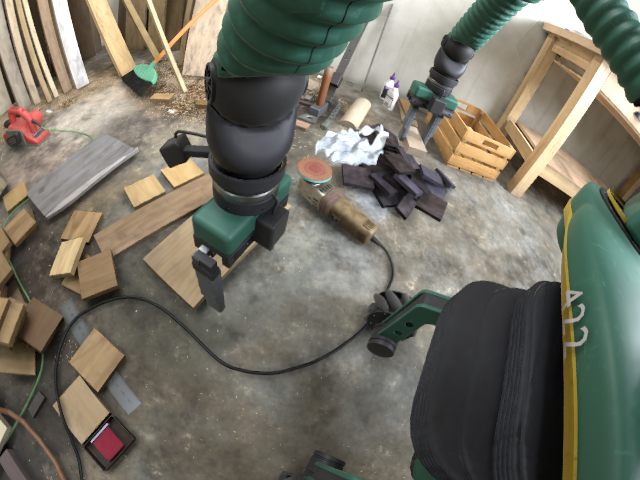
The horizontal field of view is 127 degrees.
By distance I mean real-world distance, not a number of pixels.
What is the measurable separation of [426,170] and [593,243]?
0.94 meters

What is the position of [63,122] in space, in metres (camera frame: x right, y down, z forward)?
(-1.102, -0.505, 0.820)

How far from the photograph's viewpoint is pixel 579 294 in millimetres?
151

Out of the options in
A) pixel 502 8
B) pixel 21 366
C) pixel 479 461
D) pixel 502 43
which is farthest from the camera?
pixel 502 43

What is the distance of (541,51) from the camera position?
101.1cm

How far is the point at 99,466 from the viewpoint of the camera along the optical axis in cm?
29.7

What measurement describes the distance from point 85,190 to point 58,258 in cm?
23.4

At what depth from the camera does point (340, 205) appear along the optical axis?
76.6 cm

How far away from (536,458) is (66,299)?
835mm

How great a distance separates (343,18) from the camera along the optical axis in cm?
9.3

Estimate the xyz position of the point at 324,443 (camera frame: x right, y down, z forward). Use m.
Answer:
(0.009, 0.389, 0.458)

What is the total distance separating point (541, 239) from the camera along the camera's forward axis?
1.06 meters

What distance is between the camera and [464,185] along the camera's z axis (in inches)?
44.30

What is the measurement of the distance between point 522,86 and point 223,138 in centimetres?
177.8

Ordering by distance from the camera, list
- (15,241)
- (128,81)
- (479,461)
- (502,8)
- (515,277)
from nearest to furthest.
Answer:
(479,461), (502,8), (15,241), (515,277), (128,81)

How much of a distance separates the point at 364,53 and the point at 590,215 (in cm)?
157.1

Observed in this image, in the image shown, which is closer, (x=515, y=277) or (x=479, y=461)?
(x=479, y=461)

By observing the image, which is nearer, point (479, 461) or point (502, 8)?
point (479, 461)

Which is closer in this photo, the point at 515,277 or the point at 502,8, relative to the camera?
the point at 502,8

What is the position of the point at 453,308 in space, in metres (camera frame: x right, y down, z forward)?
(0.136, 0.070, 0.267)

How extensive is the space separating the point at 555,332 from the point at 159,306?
670 mm

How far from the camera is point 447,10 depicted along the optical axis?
3.538 feet

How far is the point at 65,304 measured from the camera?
1.535 feet
